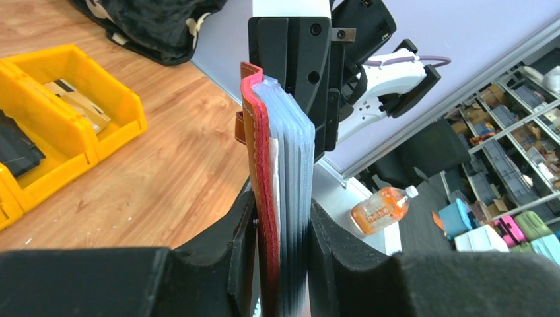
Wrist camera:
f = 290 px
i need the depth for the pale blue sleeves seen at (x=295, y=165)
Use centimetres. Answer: approximately 9.3 cm
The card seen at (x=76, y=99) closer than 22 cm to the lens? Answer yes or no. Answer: no
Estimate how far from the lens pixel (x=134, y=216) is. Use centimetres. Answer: approximately 46.8 cm
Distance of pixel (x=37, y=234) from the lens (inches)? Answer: approximately 14.7 in
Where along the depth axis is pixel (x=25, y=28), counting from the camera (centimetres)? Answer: approximately 53.4 cm
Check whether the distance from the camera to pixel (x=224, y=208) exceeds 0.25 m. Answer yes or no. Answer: yes
